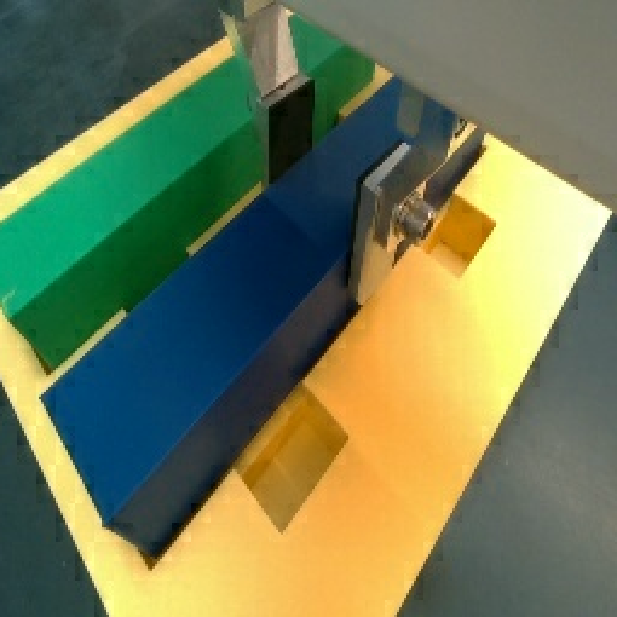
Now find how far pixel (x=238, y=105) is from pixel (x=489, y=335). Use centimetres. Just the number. 12.8
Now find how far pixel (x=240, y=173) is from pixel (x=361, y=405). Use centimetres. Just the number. 9.6
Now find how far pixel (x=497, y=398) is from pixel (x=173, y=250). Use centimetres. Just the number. 13.4
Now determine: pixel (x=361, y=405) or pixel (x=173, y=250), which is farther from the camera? pixel (x=173, y=250)
